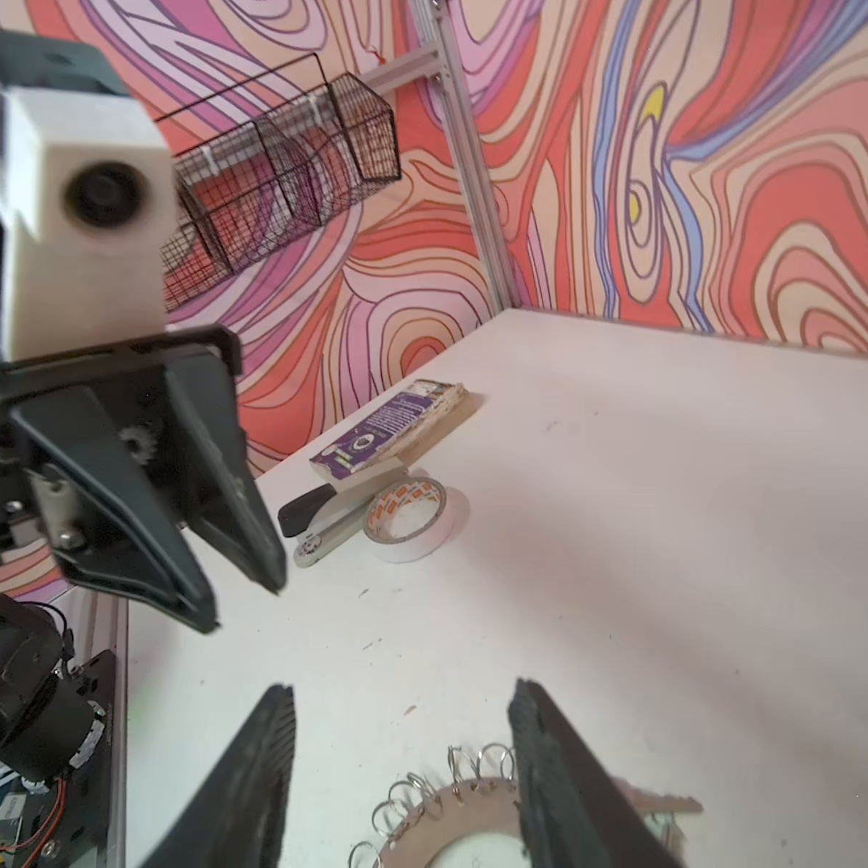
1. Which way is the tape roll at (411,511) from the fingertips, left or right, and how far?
Right: 2 cm
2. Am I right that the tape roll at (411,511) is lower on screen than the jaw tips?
No
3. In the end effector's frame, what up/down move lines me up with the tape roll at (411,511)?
Down: 21 cm
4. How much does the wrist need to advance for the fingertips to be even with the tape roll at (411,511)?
35 cm
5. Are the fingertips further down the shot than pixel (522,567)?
Yes
